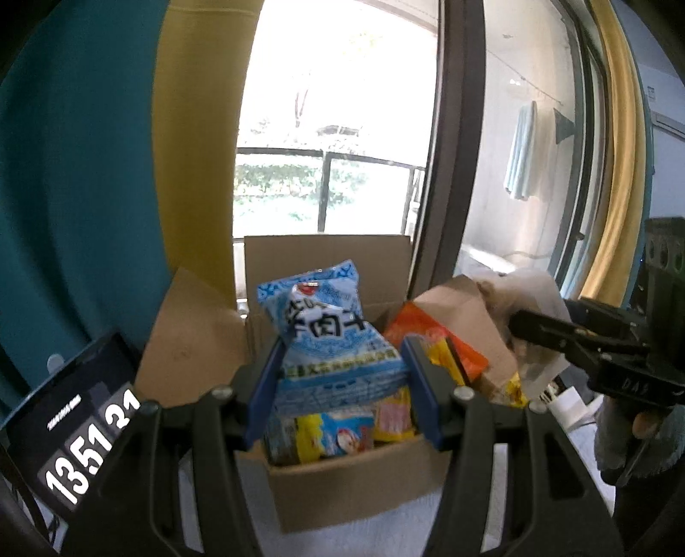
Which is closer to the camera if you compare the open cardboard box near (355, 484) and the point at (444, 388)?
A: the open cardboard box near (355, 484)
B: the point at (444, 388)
B
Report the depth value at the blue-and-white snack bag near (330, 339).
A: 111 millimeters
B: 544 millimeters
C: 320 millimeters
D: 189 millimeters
A
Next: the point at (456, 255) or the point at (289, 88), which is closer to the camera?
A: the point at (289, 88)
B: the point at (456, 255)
B
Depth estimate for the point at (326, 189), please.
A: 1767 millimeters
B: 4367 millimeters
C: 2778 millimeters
A
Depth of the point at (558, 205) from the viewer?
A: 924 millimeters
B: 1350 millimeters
B
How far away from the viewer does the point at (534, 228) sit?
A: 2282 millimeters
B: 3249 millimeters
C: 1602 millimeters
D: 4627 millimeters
C
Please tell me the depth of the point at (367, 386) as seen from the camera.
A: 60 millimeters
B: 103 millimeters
B
